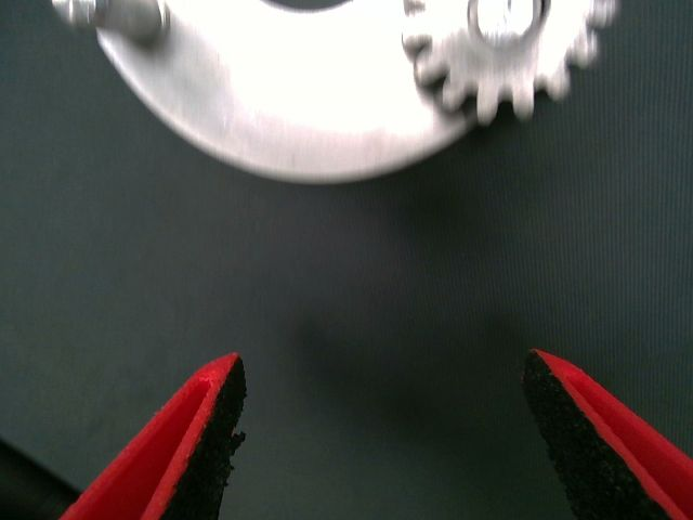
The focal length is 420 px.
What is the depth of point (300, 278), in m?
0.145
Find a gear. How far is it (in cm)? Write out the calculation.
Pixel: (506, 51)
Endpoints: (414, 62), (590, 62)
Span in pixels = 590 − 414 = 176 px
Real span ≈ 4.3 cm
Depth = focal length × real span ÷ span in pixels = 420 × 4.3 ÷ 176 = 10.3 cm
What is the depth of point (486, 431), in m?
0.158
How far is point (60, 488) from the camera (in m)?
0.198
